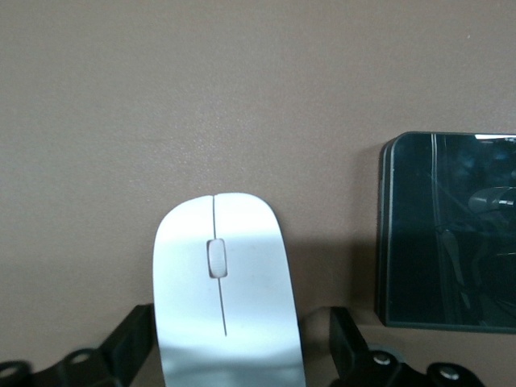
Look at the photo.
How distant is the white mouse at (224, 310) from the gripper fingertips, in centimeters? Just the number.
4.2
